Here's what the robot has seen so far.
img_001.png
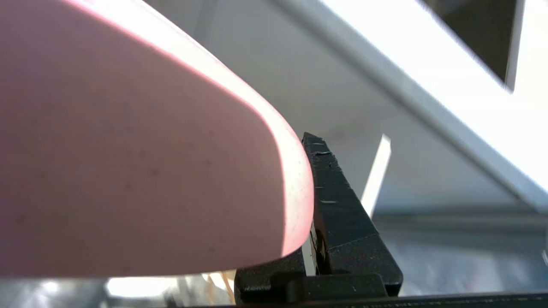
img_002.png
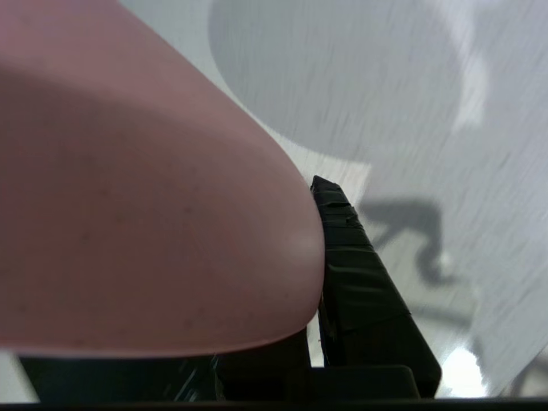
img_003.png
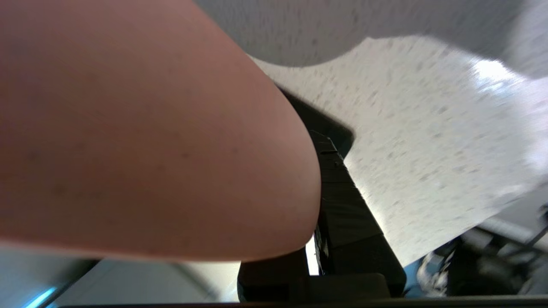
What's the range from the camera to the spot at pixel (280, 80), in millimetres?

208 mm

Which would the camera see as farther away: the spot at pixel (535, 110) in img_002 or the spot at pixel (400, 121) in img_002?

the spot at pixel (400, 121) in img_002

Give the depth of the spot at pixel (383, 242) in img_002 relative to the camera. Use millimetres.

227 mm

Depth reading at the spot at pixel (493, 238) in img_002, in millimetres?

192 mm

